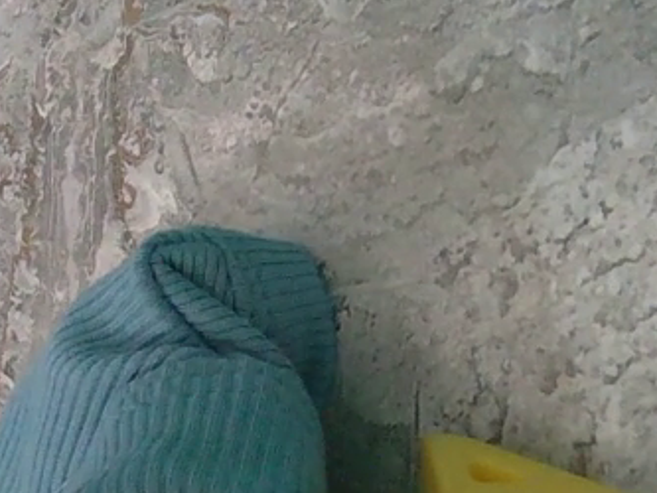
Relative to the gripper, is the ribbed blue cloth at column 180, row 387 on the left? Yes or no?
Yes
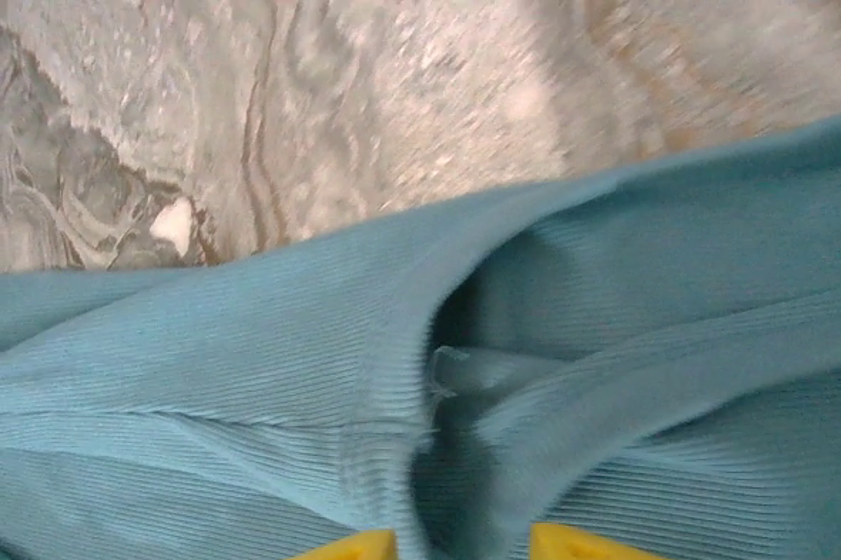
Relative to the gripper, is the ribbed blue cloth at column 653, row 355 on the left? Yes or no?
No
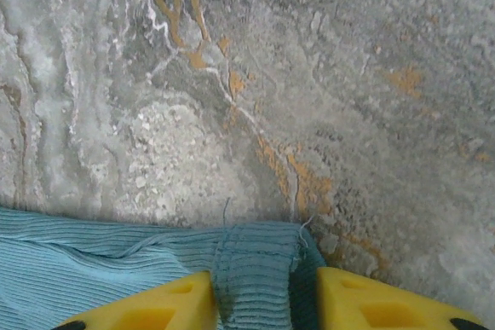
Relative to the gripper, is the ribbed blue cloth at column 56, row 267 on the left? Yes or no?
Yes
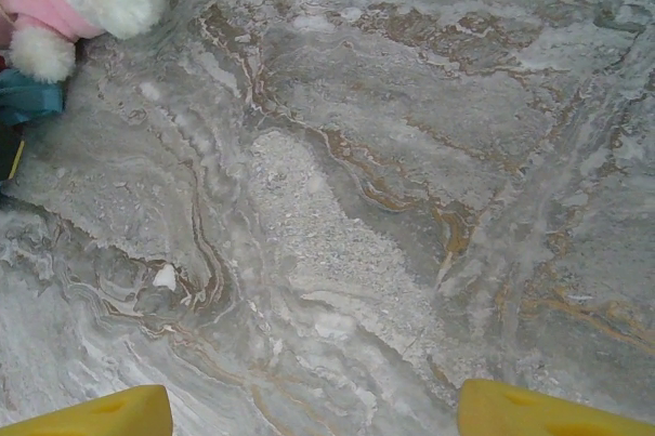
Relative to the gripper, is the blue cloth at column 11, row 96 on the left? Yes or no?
Yes
